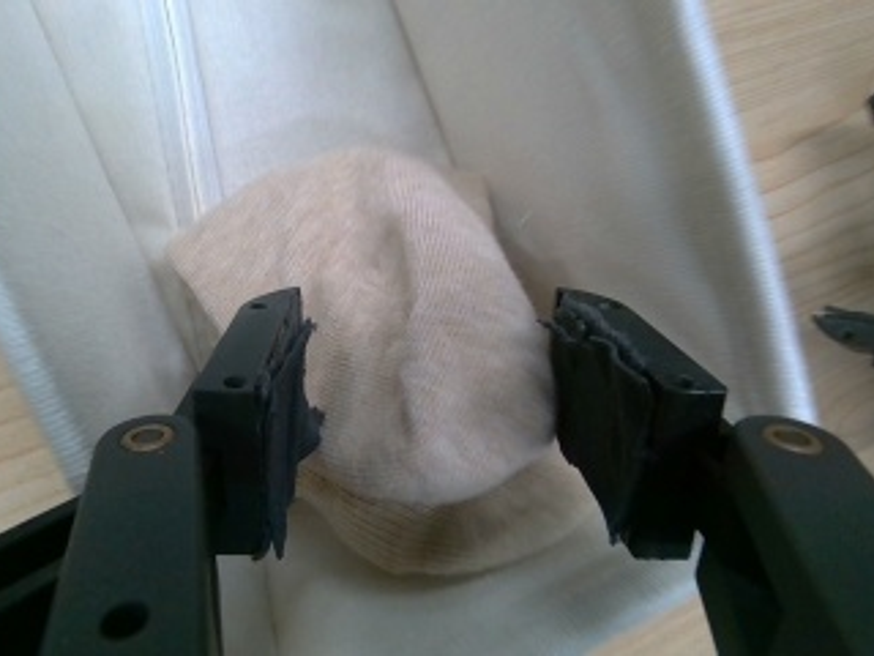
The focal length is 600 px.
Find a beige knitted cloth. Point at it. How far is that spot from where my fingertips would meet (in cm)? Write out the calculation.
Where the fingertips would meet: at (419, 367), depth ≈ 11.4 cm
Beige knitted cloth: at (443, 485), depth ≈ 9.7 cm
Ahead = object depth − fingertip depth = 9.7 − 11.4 = -1.7 cm
Right of the fingertips ≈ 0.3 cm
Down from the fingertips ≈ 1.8 cm
Distance = √(ahead² + right² + down²) = √((-1.7)² + 0.3² + 1.8²) = 2.5 cm
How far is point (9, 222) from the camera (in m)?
0.078
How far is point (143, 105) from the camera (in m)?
0.159
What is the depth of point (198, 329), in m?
0.163
